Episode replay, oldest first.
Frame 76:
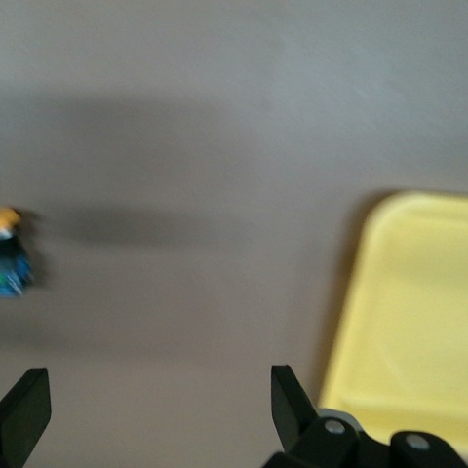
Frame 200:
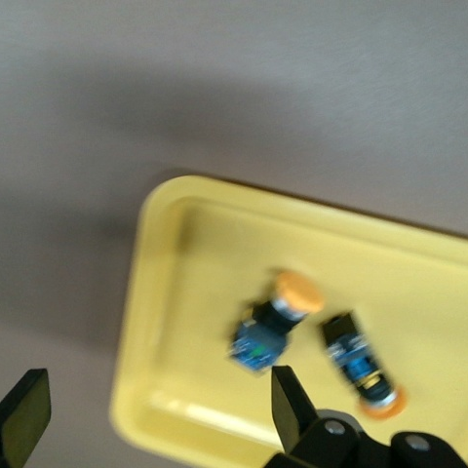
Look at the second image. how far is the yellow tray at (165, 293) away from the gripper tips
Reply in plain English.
The separation between the fingertips and the yellow tray at (165, 293) measures 157 millimeters.
